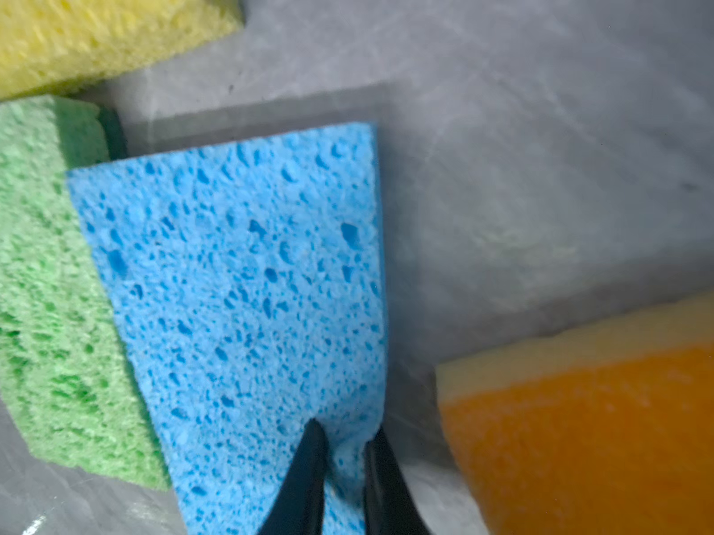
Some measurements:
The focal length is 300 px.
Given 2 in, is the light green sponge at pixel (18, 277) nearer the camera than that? no
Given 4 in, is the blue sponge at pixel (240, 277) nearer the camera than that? yes
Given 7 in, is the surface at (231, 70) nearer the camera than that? yes
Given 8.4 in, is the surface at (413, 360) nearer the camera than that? yes
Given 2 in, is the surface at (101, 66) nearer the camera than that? no
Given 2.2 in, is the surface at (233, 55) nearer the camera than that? no
